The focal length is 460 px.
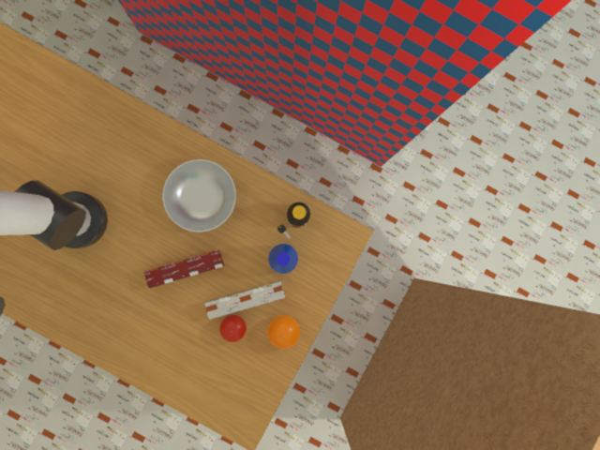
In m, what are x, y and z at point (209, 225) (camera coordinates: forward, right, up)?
(1.145, -0.225, -0.001)

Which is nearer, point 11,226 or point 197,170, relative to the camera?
point 11,226

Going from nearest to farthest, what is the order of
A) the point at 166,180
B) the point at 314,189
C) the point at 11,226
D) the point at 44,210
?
the point at 11,226 → the point at 44,210 → the point at 166,180 → the point at 314,189

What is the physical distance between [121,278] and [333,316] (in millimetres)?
995

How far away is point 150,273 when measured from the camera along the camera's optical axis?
1123 millimetres

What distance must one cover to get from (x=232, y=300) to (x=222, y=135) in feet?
3.33

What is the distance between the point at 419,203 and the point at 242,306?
3.616ft

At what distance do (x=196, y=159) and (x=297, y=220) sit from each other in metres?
0.30

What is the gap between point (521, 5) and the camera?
72.2 cm

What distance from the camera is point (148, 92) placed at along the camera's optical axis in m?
1.95

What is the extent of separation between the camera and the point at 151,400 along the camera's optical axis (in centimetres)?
187.4

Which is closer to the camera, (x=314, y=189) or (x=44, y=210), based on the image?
(x=44, y=210)

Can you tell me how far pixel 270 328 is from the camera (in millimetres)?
1107

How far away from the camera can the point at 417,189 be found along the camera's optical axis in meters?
1.97

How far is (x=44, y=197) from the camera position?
95.6cm

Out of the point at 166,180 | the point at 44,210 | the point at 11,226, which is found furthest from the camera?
the point at 166,180

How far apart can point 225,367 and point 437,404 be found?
0.55 meters

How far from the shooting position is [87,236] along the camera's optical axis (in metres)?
1.12

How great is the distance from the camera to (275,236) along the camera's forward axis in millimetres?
1176

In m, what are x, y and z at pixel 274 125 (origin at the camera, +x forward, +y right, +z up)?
(1.959, -0.110, 0.425)

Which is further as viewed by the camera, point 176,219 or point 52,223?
point 176,219

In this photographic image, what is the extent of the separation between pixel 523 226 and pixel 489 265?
0.23m

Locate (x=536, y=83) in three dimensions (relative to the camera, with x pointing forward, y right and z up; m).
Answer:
(2.012, 1.035, 0.617)
